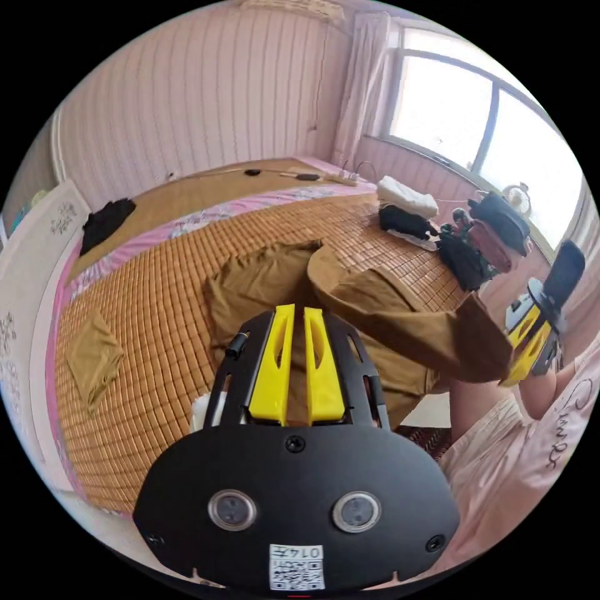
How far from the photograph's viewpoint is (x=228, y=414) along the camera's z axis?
57 millimetres

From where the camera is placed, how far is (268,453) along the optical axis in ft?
0.138

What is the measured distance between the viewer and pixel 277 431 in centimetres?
4.9

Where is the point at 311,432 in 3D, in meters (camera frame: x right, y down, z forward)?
(0.003, 0.041, 0.049)

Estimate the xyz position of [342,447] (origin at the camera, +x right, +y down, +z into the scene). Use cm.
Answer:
(1.3, 4.4, 4.4)

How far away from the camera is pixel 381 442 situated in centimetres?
4.4

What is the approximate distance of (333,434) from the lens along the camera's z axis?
0.156ft

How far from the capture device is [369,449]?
0.043 metres

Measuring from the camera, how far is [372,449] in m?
0.042

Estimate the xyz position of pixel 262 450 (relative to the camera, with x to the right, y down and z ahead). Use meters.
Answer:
(-0.012, 0.045, 0.043)

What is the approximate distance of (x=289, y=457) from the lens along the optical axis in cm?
4.1

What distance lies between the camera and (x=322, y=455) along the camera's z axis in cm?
4.2
